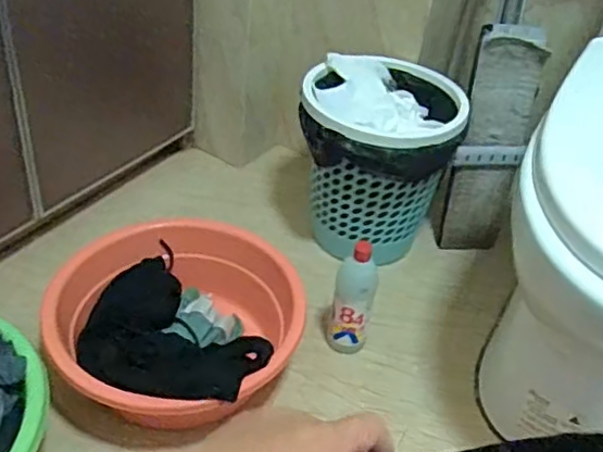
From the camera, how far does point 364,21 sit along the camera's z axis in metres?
1.139

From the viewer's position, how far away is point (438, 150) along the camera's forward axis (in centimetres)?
99.9

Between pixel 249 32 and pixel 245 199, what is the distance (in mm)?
307

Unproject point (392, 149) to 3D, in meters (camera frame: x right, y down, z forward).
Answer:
(0.131, -0.110, 0.950)

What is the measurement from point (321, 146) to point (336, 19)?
273mm

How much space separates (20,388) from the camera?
0.799 metres

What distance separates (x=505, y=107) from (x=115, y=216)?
0.687m

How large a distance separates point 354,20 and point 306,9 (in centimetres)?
8.6

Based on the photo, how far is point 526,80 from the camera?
105.8cm

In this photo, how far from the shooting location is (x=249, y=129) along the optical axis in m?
1.221

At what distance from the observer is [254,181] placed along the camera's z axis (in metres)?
1.327

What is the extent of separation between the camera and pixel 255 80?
3.948ft

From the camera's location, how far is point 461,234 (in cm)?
116.2

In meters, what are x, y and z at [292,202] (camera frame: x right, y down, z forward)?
(-0.017, -0.046, 1.321)

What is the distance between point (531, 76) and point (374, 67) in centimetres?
25.7

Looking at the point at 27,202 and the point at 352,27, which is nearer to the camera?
the point at 27,202

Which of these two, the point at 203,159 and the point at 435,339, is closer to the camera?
the point at 435,339

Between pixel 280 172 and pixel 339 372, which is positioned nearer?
pixel 339 372

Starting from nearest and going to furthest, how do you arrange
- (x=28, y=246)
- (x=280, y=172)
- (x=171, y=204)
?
(x=28, y=246) → (x=171, y=204) → (x=280, y=172)

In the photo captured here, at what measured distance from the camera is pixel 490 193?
113.6 centimetres

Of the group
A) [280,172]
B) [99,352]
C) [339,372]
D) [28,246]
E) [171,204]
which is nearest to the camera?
[99,352]

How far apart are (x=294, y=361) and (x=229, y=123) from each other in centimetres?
48.6

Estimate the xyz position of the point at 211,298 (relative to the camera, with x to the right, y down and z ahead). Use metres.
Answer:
(-0.134, 0.108, 0.998)
